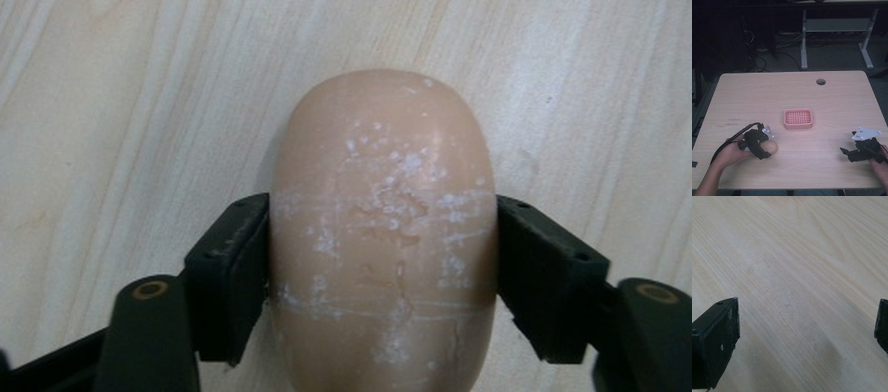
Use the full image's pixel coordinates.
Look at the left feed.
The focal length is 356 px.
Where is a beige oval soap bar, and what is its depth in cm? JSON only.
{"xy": [384, 203], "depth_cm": 7.2}
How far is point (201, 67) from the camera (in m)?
0.11
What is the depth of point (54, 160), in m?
0.11
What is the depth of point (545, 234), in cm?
7.3
